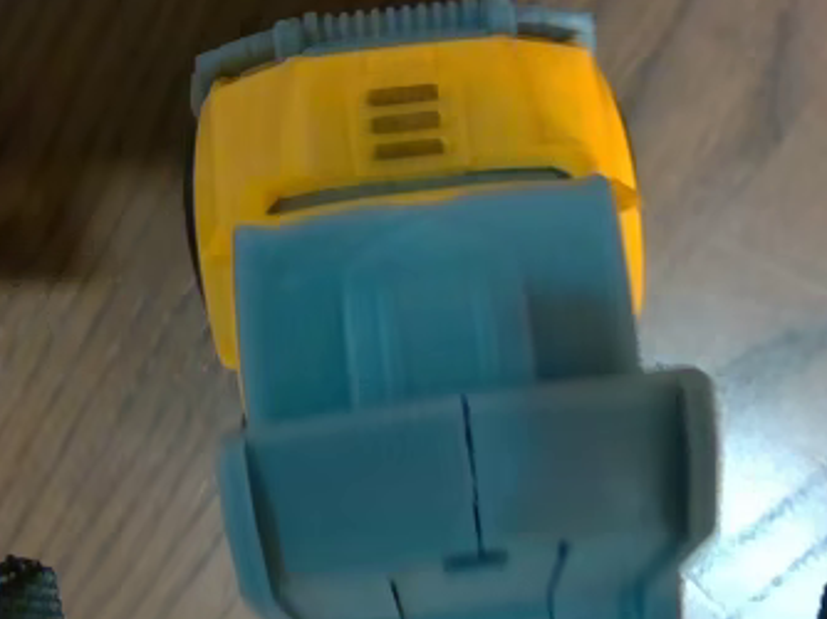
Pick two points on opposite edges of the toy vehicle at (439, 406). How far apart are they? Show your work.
Actual size ≈ 4.1 cm
Opposite edges: (244, 429), (704, 377)
Apparent size = √((704 − 244)² + (429 − 377)²) = 463 px
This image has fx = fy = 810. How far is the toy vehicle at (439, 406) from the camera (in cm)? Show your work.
Distance = focal length × actual size / apparent size = 810 × 4.1 / 463 = 7.2 cm
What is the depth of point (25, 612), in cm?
9.1
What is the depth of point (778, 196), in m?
0.144
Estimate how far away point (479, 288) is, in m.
0.075
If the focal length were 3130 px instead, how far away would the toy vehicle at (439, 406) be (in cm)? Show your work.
Distance = focal length × actual size / apparent size = 3130 × 4.1 / 463 = 27.7 cm
